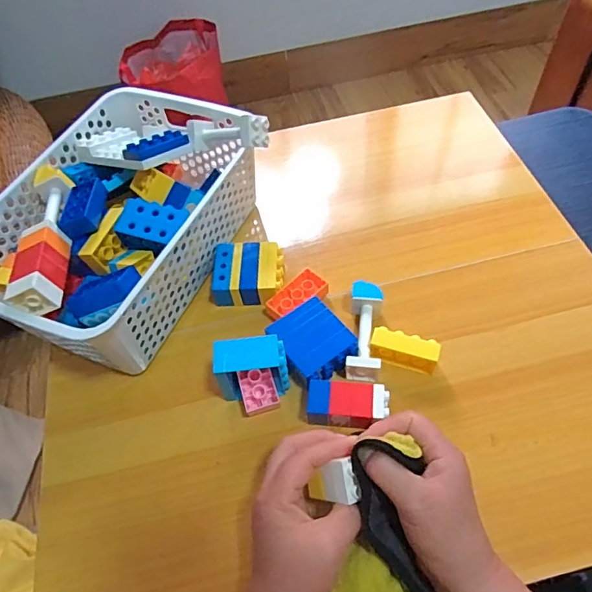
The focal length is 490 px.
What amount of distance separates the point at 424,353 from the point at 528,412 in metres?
0.108

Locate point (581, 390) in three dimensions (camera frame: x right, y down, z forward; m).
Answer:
(0.269, 0.089, 0.461)

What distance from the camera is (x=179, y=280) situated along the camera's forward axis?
1.629ft

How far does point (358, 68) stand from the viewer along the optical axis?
1.655 m

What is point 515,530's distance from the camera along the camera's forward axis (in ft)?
1.321

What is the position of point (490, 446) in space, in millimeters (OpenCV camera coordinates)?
(173, 134, 435)

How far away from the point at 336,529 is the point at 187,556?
0.145m

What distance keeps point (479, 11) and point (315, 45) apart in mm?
535

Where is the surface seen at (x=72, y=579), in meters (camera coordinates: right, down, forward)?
(-0.181, 0.230, 0.397)

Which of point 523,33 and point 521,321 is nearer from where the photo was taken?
point 521,321

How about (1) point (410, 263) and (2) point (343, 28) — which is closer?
(1) point (410, 263)

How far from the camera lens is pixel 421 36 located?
5.288ft

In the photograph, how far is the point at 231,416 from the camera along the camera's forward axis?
1.529ft

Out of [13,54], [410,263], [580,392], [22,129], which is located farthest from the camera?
[13,54]

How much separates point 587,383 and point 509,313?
0.096 m

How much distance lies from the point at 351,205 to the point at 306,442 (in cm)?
38.9

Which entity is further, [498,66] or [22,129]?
[498,66]

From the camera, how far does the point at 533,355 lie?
479 mm

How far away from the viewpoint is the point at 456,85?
1618mm

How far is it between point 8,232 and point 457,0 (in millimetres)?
1556

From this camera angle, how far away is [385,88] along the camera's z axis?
1.642m

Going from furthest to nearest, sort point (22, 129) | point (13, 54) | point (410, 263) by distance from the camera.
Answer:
point (13, 54) → point (22, 129) → point (410, 263)

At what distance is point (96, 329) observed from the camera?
0.407 metres
